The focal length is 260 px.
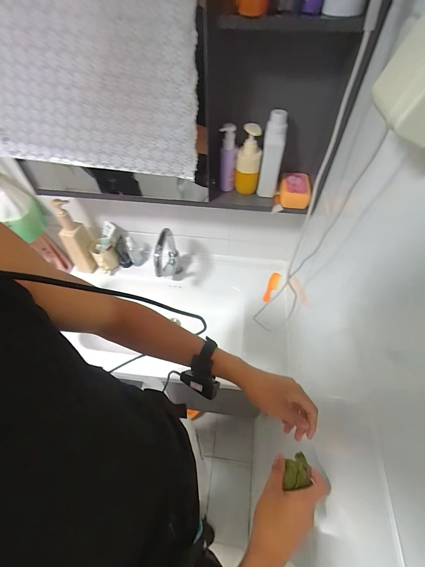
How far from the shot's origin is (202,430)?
1463 mm

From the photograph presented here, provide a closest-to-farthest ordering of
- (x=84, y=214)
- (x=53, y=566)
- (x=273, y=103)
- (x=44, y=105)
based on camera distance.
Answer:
(x=53, y=566) → (x=44, y=105) → (x=273, y=103) → (x=84, y=214)

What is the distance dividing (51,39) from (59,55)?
0.020 meters

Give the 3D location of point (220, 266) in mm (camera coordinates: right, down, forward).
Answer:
(31, -66, 1020)

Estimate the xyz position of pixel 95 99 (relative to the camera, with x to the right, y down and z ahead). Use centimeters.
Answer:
(-22.1, -34.7, 49.7)

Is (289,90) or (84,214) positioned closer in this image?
(289,90)

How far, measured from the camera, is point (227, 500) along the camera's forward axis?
3.957ft

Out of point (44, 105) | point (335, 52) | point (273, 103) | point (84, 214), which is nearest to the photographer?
point (335, 52)

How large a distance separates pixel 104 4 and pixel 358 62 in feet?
1.211

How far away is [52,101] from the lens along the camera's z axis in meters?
0.502

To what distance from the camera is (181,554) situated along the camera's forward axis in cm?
39.5

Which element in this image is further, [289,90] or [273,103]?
[273,103]

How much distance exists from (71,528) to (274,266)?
2.846ft

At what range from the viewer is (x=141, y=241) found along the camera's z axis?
995mm

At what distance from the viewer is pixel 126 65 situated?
0.448m

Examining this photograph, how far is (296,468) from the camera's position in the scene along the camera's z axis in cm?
43.5

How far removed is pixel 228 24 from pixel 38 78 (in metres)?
0.341

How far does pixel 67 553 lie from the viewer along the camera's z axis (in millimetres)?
302

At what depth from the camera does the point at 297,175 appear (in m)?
0.677

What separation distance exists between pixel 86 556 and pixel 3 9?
0.756m

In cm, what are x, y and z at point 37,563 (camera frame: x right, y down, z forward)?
(-18.9, 30.2, 28.4)

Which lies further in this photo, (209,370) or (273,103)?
(273,103)

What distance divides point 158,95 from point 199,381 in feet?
1.732
